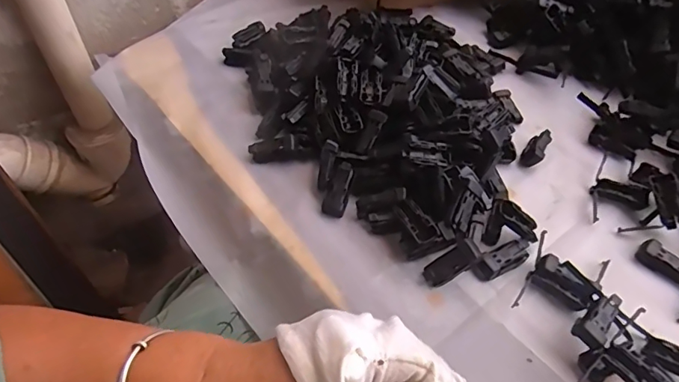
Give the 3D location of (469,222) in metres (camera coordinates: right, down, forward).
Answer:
(0.113, 0.027, 0.414)

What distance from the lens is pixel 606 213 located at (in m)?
0.45

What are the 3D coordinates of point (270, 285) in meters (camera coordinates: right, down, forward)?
(-0.060, 0.082, 0.417)

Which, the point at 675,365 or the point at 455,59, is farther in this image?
the point at 455,59

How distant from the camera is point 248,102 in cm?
52.6

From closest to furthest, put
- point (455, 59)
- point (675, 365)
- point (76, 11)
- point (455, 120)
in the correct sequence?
point (675, 365)
point (455, 120)
point (455, 59)
point (76, 11)

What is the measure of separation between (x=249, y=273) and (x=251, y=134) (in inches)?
5.86

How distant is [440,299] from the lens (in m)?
0.39

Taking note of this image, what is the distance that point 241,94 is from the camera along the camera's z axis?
537 millimetres

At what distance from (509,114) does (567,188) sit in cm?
9.8

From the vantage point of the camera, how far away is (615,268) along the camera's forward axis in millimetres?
408

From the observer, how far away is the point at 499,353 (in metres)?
0.36

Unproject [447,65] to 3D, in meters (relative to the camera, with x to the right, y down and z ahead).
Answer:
(0.118, -0.137, 0.525)

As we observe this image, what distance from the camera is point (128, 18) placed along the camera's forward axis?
2.150 feet

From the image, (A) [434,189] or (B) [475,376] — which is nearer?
(B) [475,376]

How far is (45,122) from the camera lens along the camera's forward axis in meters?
0.70

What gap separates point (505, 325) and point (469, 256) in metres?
0.06

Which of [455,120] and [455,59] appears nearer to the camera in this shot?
[455,120]

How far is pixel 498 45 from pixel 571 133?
6.30 inches

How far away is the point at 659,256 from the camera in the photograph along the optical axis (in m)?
0.41

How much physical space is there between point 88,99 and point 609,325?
641 mm

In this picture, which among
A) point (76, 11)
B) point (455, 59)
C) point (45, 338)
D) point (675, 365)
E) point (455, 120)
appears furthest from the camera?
point (76, 11)

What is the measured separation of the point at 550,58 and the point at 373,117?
234 mm
